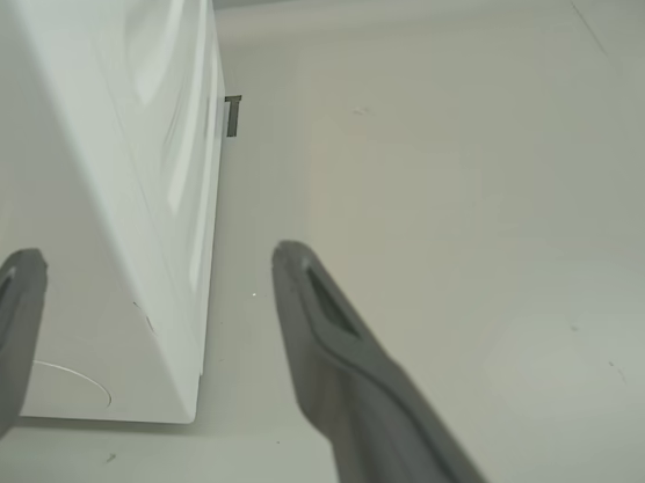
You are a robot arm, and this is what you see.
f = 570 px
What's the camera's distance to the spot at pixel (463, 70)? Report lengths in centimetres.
79.6 centimetres
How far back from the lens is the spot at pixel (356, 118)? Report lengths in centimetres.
73.8 centimetres
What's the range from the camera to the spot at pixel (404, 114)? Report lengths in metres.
0.743 metres
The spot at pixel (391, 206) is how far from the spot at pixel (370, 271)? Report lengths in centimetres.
9.0 centimetres
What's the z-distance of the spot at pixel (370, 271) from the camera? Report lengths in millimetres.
591 millimetres
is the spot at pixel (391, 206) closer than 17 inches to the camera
No
